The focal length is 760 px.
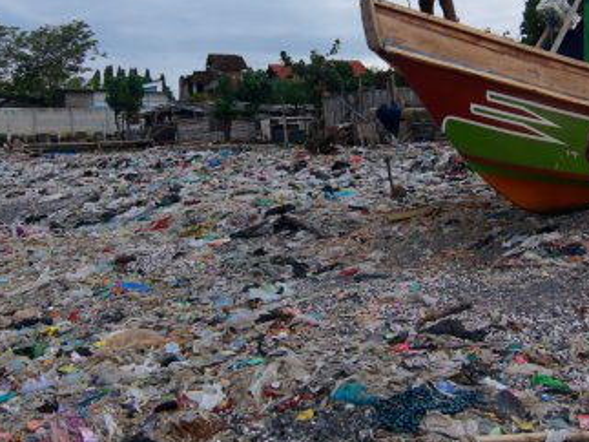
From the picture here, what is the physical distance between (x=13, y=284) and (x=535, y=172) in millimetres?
3696

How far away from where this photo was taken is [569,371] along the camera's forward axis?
2.83 meters

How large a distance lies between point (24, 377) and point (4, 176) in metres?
9.63

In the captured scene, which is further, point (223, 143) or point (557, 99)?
point (223, 143)

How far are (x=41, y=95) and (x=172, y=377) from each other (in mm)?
35100

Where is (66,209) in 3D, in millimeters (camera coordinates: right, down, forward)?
(-2361, -146, 8419)

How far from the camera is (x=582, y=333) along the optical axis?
3202 millimetres

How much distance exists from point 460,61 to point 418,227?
150cm

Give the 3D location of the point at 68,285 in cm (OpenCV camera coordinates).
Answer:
(-147, 41, 534)

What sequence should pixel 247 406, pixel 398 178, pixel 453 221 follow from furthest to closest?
1. pixel 398 178
2. pixel 453 221
3. pixel 247 406

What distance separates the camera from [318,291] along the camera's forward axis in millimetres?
4524

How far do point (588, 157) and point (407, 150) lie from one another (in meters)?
7.24

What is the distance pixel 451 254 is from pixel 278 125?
18490mm

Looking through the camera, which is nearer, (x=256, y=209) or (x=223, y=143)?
(x=256, y=209)

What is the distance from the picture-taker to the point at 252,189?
817 centimetres

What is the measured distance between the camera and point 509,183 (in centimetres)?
485

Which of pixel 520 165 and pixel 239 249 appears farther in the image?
pixel 239 249

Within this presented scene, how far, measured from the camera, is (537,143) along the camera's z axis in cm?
459

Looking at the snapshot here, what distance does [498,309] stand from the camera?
362 cm

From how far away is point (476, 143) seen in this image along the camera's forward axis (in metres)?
4.61

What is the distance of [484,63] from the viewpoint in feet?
14.4

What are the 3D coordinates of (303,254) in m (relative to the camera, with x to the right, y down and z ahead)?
(0.08, 0.23, 5.42)

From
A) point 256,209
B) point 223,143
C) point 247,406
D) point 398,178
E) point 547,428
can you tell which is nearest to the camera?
point 547,428
